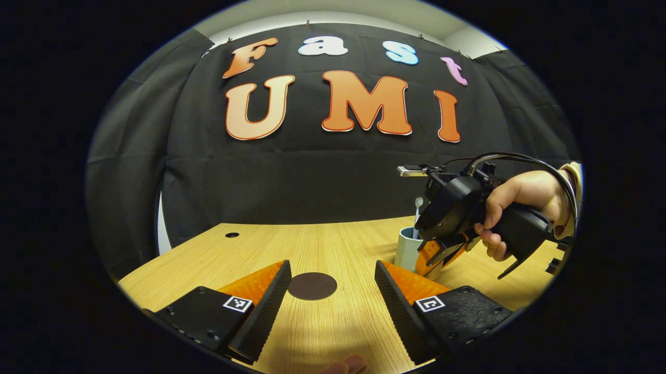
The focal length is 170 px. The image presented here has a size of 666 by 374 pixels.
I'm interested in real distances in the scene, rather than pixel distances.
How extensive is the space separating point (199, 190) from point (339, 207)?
0.963 feet

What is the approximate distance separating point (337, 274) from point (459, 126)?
0.462m

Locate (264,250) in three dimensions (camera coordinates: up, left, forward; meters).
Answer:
(-0.097, 0.093, 0.211)

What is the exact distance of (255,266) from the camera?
0.554ft

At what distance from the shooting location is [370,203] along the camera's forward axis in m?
0.323

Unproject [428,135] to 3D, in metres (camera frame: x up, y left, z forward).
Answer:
(0.137, -0.216, 0.301)

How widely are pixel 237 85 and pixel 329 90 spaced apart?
0.199 m

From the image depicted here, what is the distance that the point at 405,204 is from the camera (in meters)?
0.331

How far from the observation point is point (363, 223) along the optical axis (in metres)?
0.320

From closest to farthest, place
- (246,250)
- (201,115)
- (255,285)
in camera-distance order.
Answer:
(255,285) → (246,250) → (201,115)

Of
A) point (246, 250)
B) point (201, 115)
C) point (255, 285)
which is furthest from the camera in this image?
point (201, 115)

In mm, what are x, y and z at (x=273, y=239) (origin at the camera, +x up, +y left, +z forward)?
(-90, 92, 249)

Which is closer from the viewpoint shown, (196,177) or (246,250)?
(246,250)

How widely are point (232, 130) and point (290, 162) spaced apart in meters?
0.139

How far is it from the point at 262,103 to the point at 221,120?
0.093 m

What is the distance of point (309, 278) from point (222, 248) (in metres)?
0.152

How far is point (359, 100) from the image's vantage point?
0.893 ft

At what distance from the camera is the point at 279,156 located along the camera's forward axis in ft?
0.929

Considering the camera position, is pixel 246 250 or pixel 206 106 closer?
pixel 246 250

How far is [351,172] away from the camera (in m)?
0.303

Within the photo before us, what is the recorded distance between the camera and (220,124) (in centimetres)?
25.5

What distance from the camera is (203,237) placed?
0.742 feet

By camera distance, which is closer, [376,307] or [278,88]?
[376,307]
